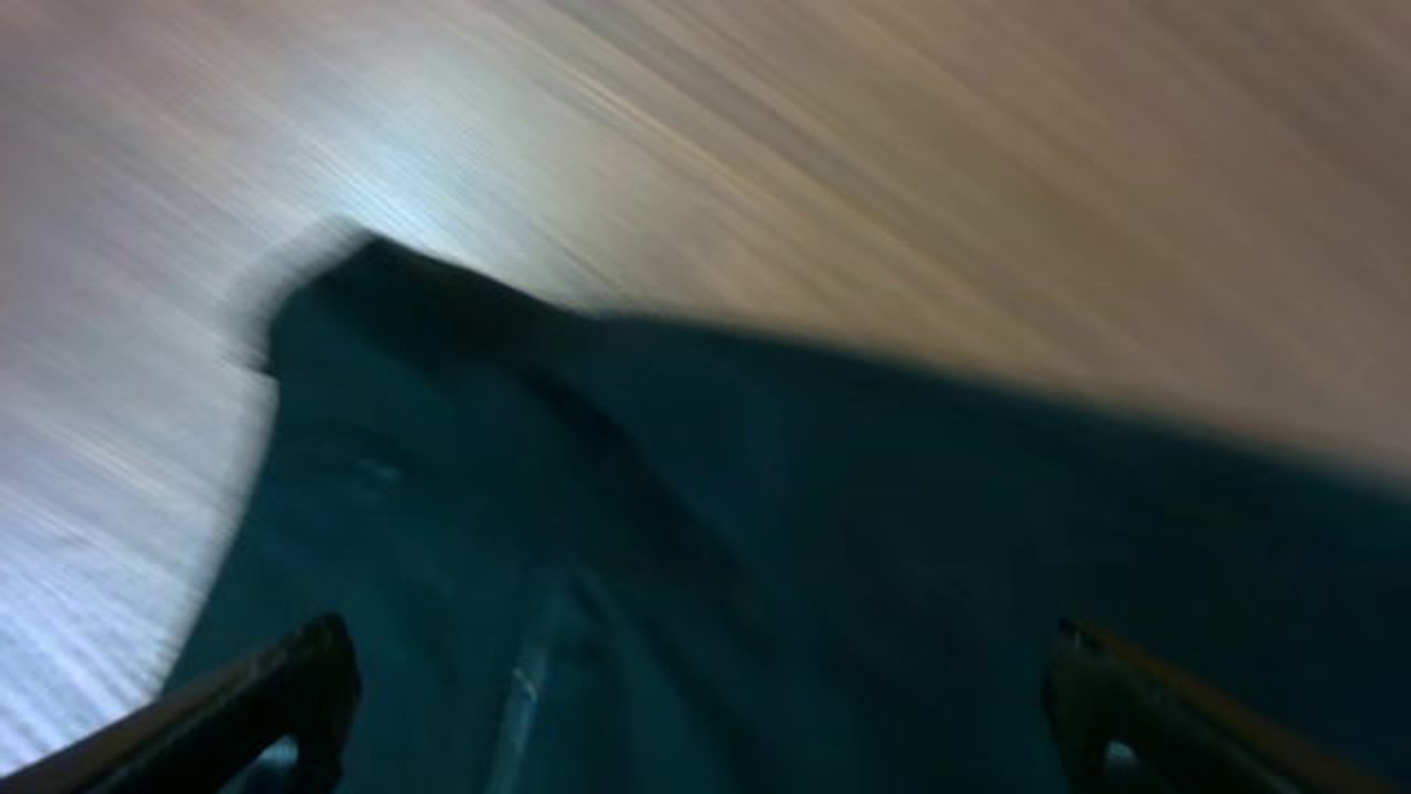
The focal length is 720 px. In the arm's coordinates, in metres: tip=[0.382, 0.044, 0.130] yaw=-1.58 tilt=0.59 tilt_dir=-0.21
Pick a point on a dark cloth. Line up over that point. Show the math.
Dark cloth: at (702, 554)
Where the gripper would land: (645, 554)
Error right in the picture: about 0.020 m
Error up in the picture: about -0.001 m
Picture right, in the arm's axes = (cos(yaw), sin(yaw)) = (cos(-1.58), sin(-1.58)) = (-0.009, -1.000)
Picture up, in the arm's axes = (-sin(yaw), cos(yaw)) = (1.000, -0.009)
Move = error right * picture right + error up * picture up = 0.020 * (-0.009, -1.000) + (-0.001) * (1.000, -0.009) = (-0.001, -0.020) m
New position = tip + move = (0.382, 0.044) + (-0.001, -0.020) = (0.381, 0.024) m
Length of the move = sqrt((-0.001)^2 + (-0.020)^2) = 0.02002 m
Lined up before the move (within 0.02 m)? 0.02002 >= 0.02, so no
